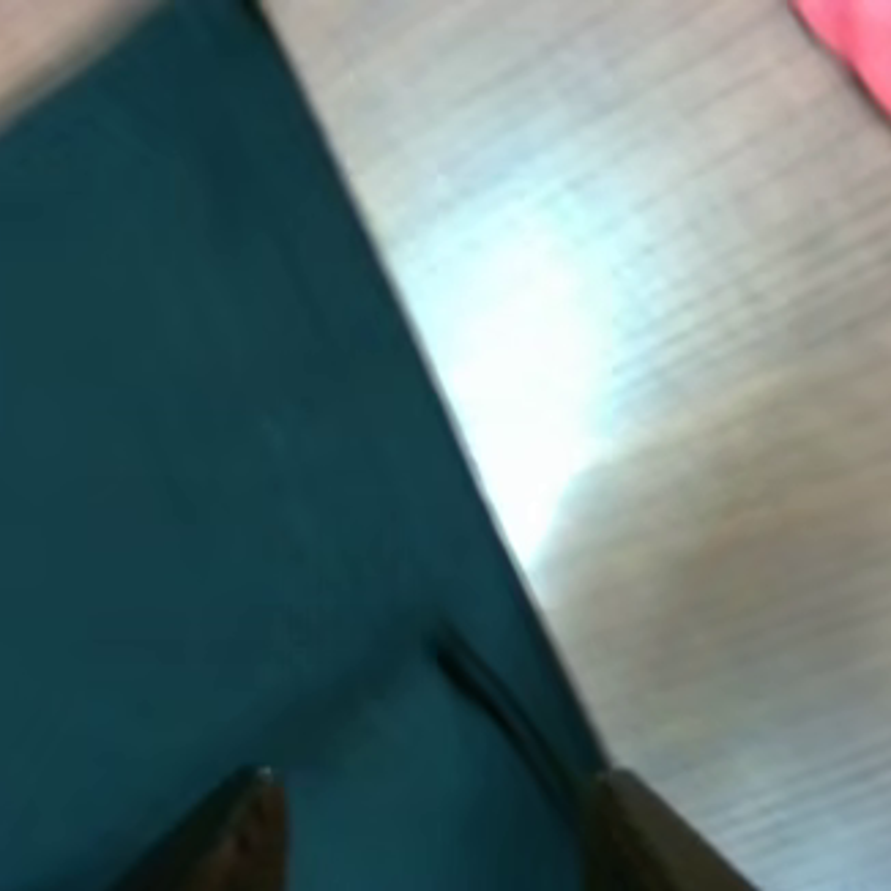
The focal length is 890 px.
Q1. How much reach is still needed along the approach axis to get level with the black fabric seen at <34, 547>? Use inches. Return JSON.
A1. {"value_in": 5.4}

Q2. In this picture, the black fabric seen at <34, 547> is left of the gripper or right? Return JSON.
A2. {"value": "left"}

